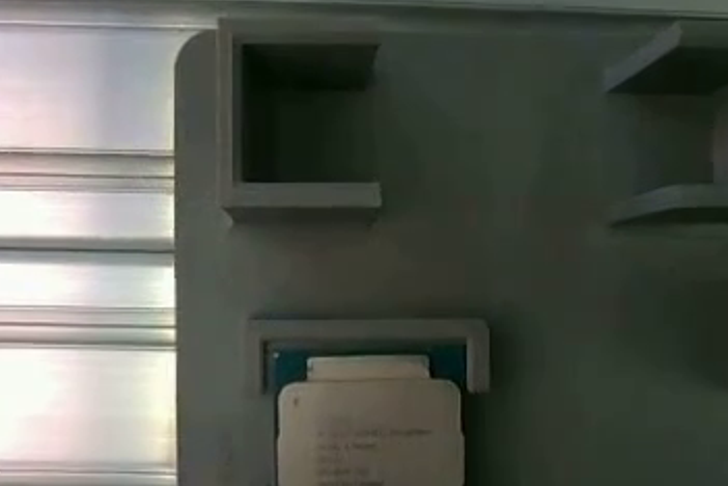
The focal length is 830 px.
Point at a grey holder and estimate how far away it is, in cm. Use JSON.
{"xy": [293, 154], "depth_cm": 20.2}
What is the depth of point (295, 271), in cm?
20.3
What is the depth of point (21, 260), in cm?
20.9
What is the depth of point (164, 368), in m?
0.21
